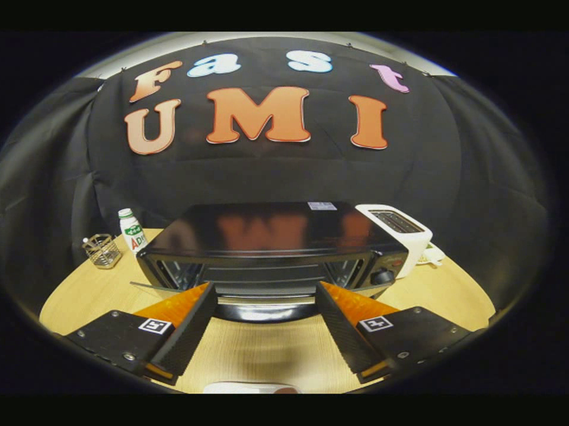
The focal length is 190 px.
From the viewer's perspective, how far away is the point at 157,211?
700 mm

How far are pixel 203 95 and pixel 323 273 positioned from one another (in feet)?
2.428

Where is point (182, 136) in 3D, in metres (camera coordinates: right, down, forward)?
(-0.371, -0.332, 0.584)

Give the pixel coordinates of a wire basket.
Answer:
[102, 250]

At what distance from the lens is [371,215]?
0.416 meters

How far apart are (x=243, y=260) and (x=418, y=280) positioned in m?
0.437

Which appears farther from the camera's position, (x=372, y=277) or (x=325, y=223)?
(x=325, y=223)

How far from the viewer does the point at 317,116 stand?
0.586 metres

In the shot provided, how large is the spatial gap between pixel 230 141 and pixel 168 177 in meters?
0.305

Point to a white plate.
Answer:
(247, 388)

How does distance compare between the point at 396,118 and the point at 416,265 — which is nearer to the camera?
the point at 416,265

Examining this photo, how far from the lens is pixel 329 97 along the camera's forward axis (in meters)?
0.552

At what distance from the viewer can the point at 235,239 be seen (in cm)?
22.8

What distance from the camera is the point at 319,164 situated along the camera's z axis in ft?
2.166

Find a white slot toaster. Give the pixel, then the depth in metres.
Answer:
[406, 231], 0.340 metres

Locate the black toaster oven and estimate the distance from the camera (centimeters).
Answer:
(267,234), 24.9 centimeters

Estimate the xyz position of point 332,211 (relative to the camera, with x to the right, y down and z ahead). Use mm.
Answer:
(89, -3, 350)

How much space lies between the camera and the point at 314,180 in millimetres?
683

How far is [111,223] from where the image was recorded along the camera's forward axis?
68.9 centimetres

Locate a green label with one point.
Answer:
(133, 229)

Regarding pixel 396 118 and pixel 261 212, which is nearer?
pixel 261 212

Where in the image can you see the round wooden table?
[77, 301]

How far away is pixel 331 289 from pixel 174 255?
0.556 feet
